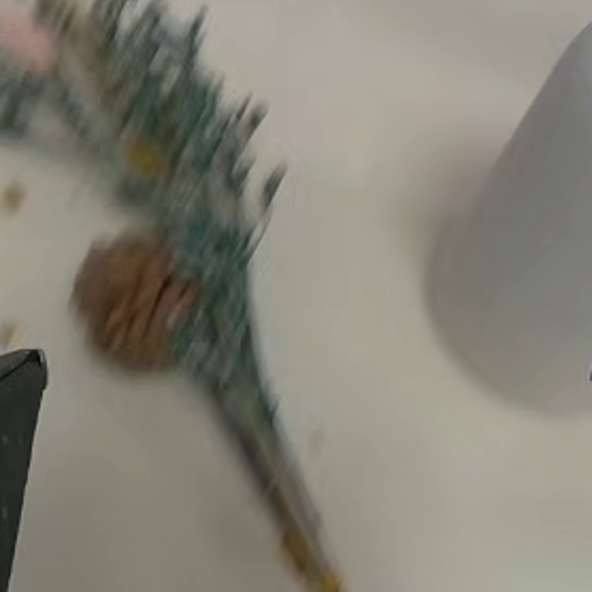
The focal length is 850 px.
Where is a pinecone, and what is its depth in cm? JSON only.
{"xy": [130, 297], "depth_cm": 22.5}
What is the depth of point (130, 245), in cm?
23.7
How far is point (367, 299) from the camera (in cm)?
28.4
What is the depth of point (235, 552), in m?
0.218
